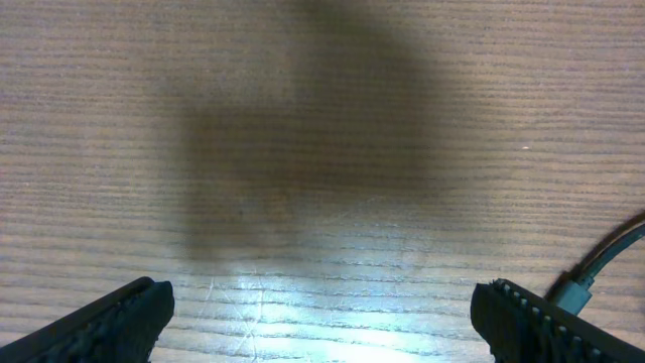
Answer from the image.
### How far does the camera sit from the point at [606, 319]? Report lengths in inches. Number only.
6

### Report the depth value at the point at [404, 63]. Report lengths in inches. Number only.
6

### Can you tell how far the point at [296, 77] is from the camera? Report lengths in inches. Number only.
6

